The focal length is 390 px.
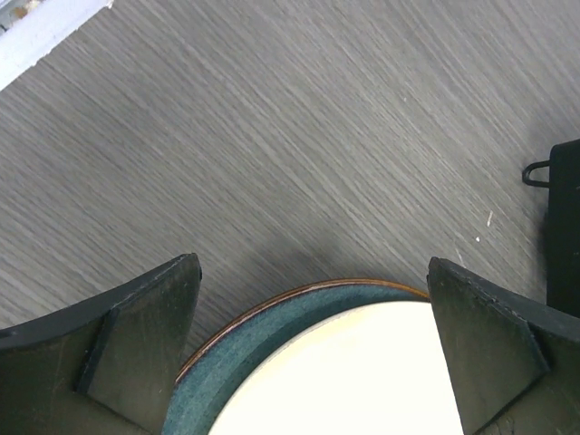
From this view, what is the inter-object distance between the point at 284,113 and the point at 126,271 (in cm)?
11.4

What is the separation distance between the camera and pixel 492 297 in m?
0.096

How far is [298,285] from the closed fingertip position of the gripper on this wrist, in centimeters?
6.8

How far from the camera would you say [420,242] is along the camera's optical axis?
23.9 centimetres

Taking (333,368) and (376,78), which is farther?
(376,78)

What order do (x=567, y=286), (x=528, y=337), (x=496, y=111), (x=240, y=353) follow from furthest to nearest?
(x=496, y=111)
(x=567, y=286)
(x=240, y=353)
(x=528, y=337)

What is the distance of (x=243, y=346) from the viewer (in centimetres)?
18.1

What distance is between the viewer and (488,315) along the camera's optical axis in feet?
0.306

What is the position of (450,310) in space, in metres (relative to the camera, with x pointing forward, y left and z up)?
(0.121, -0.052, -0.030)

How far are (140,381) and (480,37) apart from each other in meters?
0.289

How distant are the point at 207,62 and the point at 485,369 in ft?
0.611

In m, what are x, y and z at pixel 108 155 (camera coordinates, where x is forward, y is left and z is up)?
(0.190, 0.085, 0.029)

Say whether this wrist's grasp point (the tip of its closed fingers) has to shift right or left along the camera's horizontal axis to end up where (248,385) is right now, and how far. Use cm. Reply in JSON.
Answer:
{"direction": "left", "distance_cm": 2.7}

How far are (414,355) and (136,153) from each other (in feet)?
0.569

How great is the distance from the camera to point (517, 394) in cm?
8.0

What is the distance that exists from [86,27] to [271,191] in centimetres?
11.6

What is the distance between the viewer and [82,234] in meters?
0.185

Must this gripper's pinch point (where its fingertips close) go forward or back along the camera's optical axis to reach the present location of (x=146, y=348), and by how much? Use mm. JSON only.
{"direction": "back", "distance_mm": 42}

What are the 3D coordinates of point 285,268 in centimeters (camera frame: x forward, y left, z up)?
(21.3, 0.2, -2.8)

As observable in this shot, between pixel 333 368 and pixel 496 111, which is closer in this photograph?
pixel 333 368

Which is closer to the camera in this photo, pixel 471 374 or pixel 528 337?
pixel 528 337

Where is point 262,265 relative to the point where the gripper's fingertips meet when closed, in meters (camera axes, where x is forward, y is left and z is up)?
(0.060, 0.023, -0.007)

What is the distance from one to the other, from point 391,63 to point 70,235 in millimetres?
201

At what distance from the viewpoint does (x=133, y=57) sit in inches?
7.68

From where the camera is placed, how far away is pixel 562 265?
23.1 cm

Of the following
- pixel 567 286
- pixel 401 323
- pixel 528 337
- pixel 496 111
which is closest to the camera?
pixel 528 337

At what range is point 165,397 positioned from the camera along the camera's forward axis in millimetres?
120
